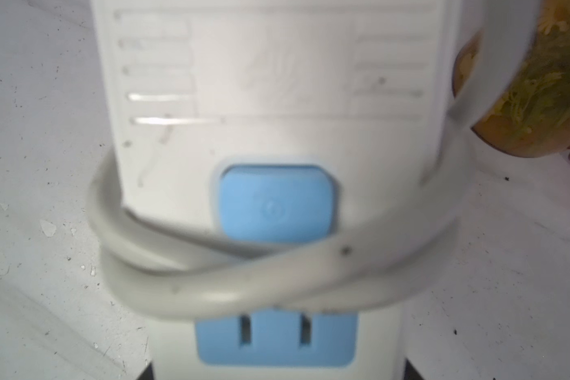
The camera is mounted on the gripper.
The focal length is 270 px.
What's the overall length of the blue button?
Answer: 0.02 m.
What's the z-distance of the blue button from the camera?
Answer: 0.05 m.
